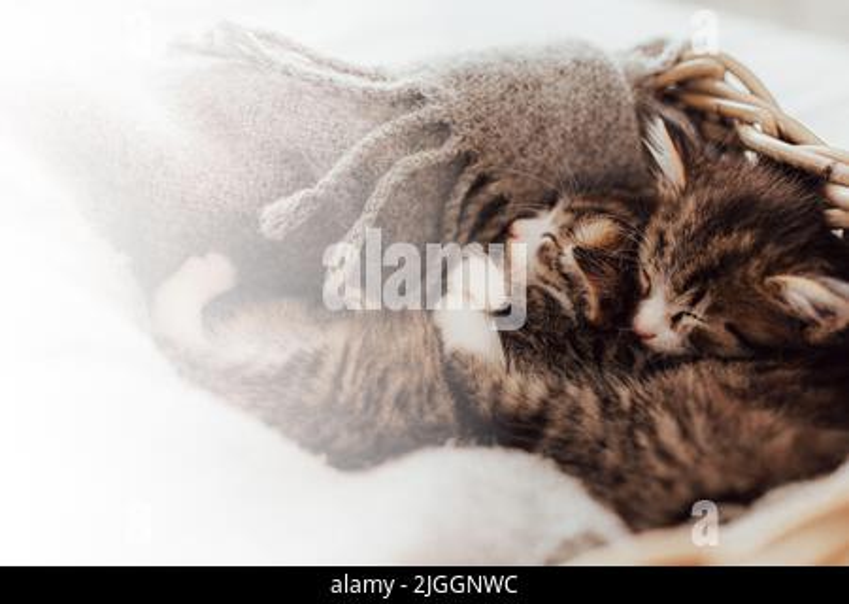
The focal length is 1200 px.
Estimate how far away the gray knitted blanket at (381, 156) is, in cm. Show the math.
Edges: (47, 152), (643, 167)
Physical span ≈ 20.8 cm
Span in pixels = √((643 - 47)² + (167 - 152)²) = 596 px
Depth = focal length × physical span / span in pixels = 1200 × 20.8 / 596 = 41.9 cm
